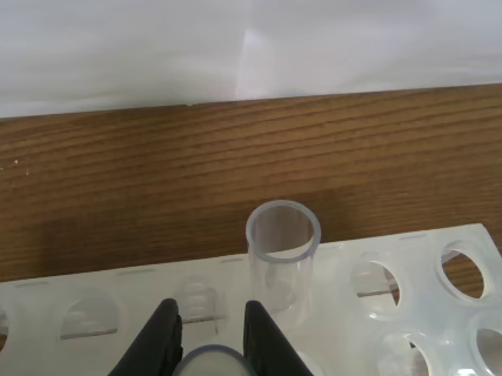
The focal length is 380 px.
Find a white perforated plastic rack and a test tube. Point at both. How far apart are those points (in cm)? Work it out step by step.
White perforated plastic rack: pixel (71, 317), depth: about 12.0 cm
Test tube: pixel (287, 272), depth: about 12.1 cm
Difference across the image: about 7.0 cm
Depth difference = 12.1 - 12.0 = 0.1 cm
Distance = sqrt(difference across the image^2 + depth difference^2) = sqrt(7.0^2 + 0.1^2) = 7.0 cm
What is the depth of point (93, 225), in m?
0.227
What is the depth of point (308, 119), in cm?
27.4
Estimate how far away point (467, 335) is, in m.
0.117
